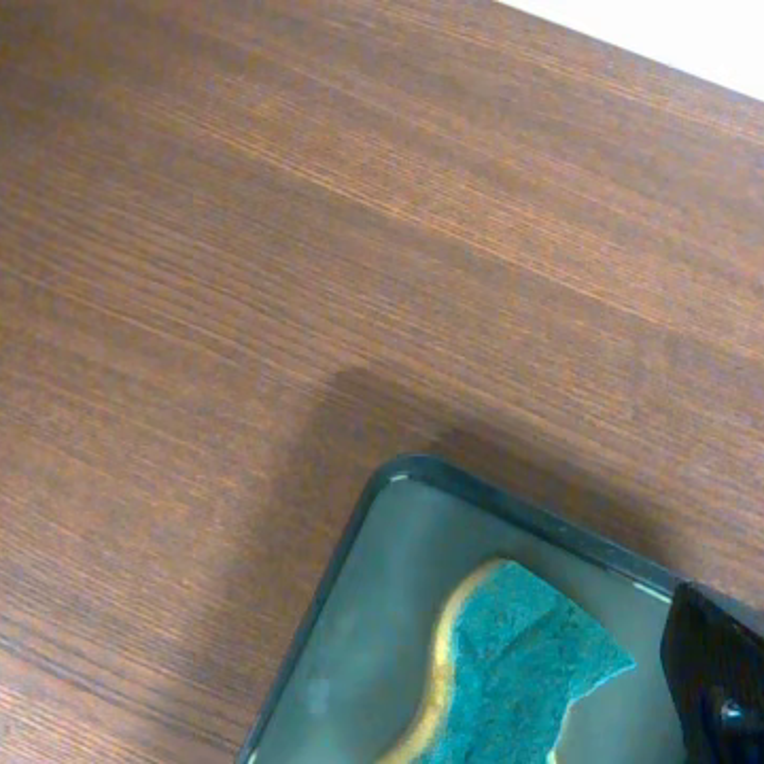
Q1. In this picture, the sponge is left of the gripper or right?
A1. Right

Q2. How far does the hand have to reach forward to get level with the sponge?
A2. Roughly 14.4 cm

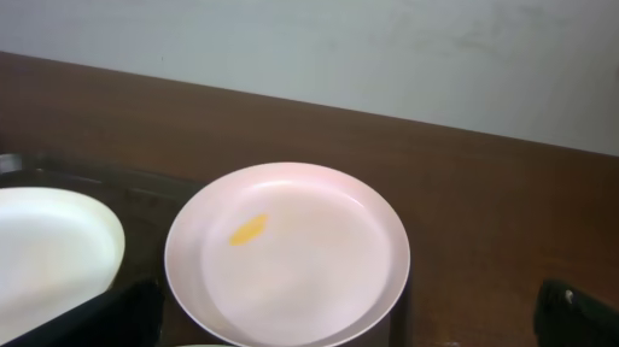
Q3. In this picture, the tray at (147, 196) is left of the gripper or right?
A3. Left

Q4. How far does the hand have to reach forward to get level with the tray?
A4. Roughly 24.7 cm

